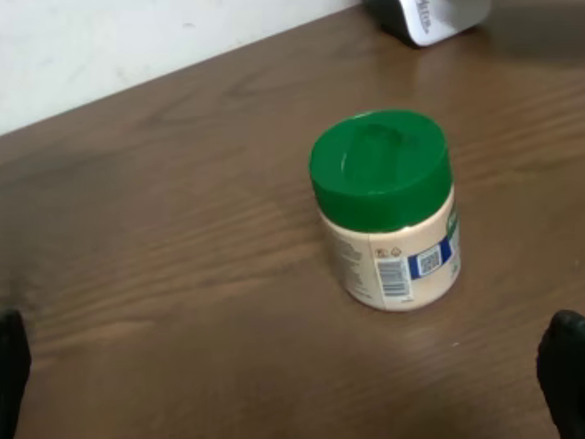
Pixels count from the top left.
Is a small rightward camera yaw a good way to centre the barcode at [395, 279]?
Yes
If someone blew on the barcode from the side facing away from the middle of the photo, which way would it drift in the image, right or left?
Left
